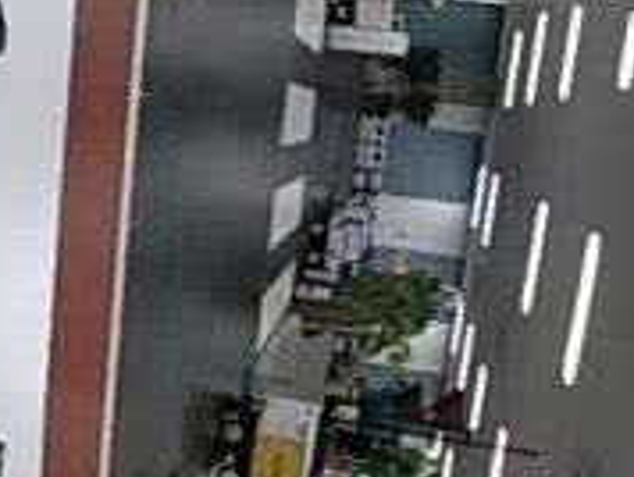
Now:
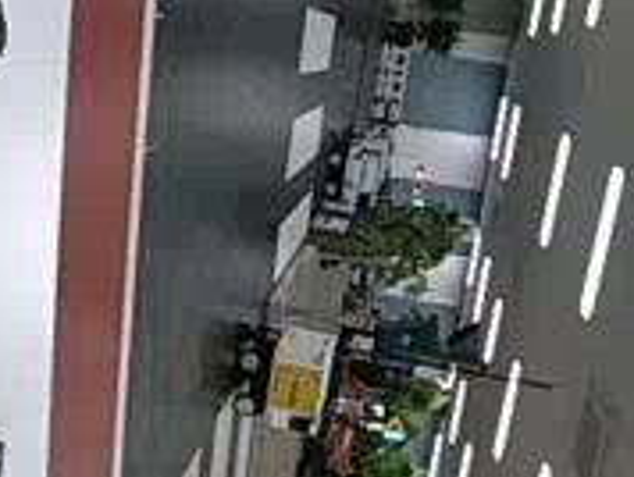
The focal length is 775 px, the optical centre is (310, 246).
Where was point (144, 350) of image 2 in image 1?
[127, 423]
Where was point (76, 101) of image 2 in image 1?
[63, 177]
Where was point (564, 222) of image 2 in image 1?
[545, 289]
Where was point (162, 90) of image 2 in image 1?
[146, 165]
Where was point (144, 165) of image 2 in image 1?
[128, 238]
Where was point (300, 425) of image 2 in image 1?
out of view
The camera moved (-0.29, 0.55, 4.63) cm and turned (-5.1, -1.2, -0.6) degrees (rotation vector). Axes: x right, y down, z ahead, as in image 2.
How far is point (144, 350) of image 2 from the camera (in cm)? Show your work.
In image 1: (127, 423)
Lens distortion: small
Without the rotation = (127, 423) rotated by (5.1, 1.2, 0.6) degrees = (145, 349)
Parallax in x = 145 - 144 = 1 px, too small to triangulate
Depth: about 360.7 cm
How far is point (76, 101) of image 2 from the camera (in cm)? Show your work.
In image 1: (63, 177)
Lens distortion: small
Without the rotation = (63, 177) rotated by (5.1, 1.2, 0.6) degrees = (79, 105)
Parallax in y = 105 - 101 = 4 px, too small to triangulate
Depth: about 251.8 cm
